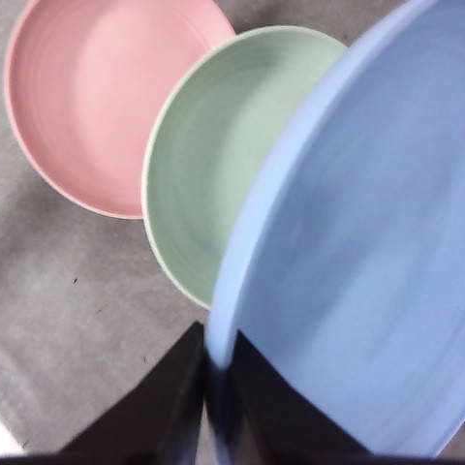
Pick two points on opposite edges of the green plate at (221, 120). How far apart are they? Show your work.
Real size ≈ 15.8 cm
Edges: (158, 260), (281, 26)
Apparent size = √((281 - 158)² + (260 - 26)²) = 264 px
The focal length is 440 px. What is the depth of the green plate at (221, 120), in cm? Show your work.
Distance from the camera = focal length × real size / apparent size = 440 × 15.8 / 264 = 26.3 cm
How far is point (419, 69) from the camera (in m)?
0.140
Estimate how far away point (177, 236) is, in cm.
29.0
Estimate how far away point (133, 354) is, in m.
0.400
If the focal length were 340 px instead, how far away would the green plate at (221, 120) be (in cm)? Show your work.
Distance from the camera = focal length × real size / apparent size = 340 × 15.8 / 264 = 20.3 cm
